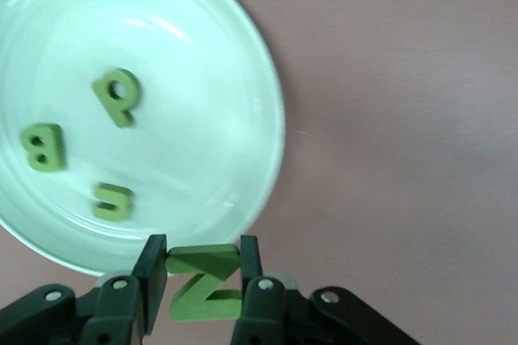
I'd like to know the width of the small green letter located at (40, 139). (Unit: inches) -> Maybe 0.9 inches.
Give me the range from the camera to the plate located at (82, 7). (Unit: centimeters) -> Looks like 21.0 centimeters.
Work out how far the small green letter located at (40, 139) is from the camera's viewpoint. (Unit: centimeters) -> It's roughly 23.8 centimeters from the lens.
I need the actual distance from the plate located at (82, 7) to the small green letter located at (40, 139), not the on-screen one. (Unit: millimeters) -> I'd say 90 millimeters.
